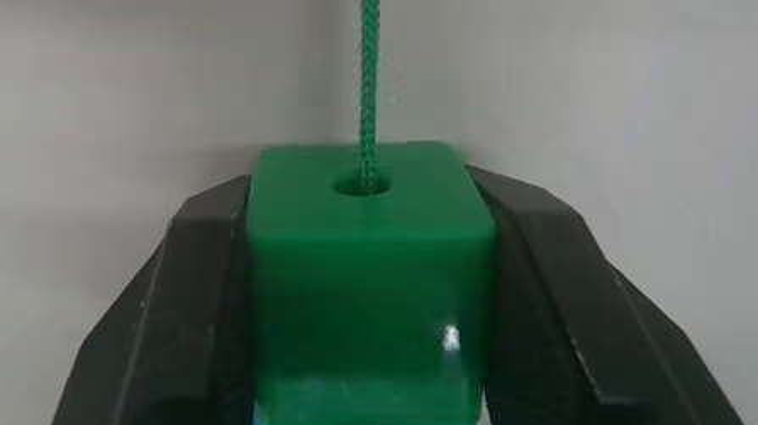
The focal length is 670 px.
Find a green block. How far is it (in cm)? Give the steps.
Pixel: (372, 285)
Opposite edges: (254, 293), (491, 283)
Span in pixels = sqrt((491 - 254)^2 + (293 - 283)^2) = 237 px
Physical span: about 2.6 cm
Distance = focal length * physical span / span in pixels = 670 * 2.6 / 237 = 7.4 cm
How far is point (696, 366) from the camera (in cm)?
6.1
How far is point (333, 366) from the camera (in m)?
0.079
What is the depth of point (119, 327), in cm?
6.5
